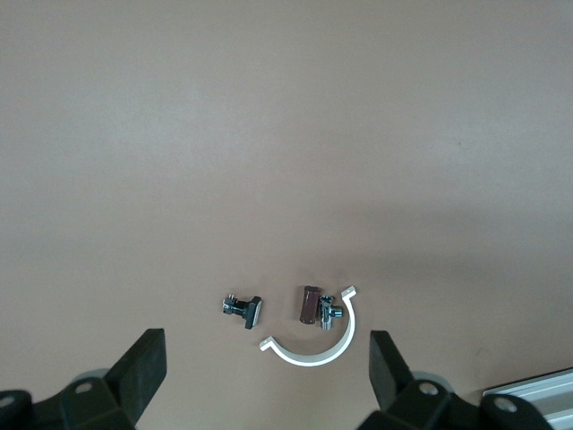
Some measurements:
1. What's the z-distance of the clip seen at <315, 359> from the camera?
About 0.627 metres
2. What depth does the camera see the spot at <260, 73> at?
About 0.568 metres
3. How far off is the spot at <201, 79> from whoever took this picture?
About 0.570 metres
